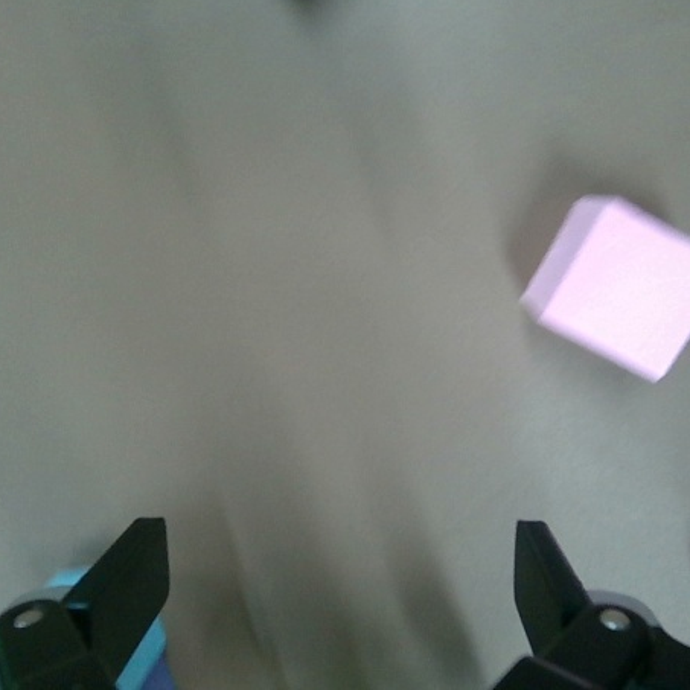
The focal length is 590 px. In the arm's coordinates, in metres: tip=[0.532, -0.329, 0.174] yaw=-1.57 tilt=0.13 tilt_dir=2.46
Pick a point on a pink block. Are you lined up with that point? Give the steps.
Pink block: pixel (625, 285)
Going straight down, the gripper lands at: (386, 378)
Error right in the picture ≈ 0.111 m
Error up in the picture ≈ 0.061 m
Picture right, in the arm's axes = (cos(yaw), sin(yaw)) = (cos(-1.57), sin(-1.57)) = (0.001, -1.000)
Picture up, in the arm's axes = (-sin(yaw), cos(yaw)) = (1.000, 0.001)
Move = error right × picture right + error up × picture up = 0.111 × (0.001, -1.000) + 0.061 × (1.000, 0.001) = (0.061, -0.111) m
Target = tip + move = (0.532, -0.329) + (0.061, -0.111) = (0.593, -0.440) m
Length of the move = √(0.061² + (-0.111)²) = 0.127 m
Lined up (within 0.02 m)? 0.127 ≥ 0.02, so no
